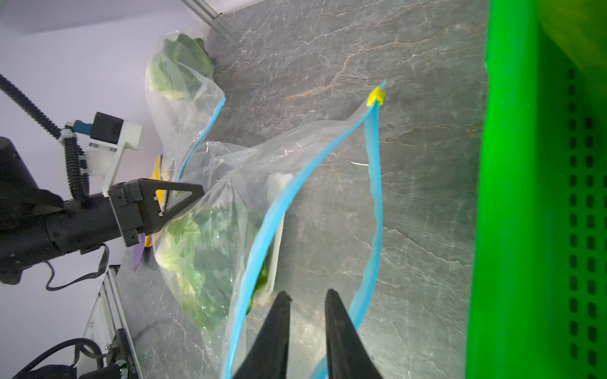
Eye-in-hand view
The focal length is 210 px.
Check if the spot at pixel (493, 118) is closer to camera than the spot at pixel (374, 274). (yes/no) Yes.
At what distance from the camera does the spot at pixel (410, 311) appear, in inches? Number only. 6.7
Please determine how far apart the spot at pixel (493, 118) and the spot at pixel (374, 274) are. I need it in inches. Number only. 5.7
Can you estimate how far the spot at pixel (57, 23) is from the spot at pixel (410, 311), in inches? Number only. 29.4
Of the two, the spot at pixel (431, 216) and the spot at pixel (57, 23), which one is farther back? spot at pixel (57, 23)
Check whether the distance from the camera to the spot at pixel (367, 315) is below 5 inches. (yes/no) No.
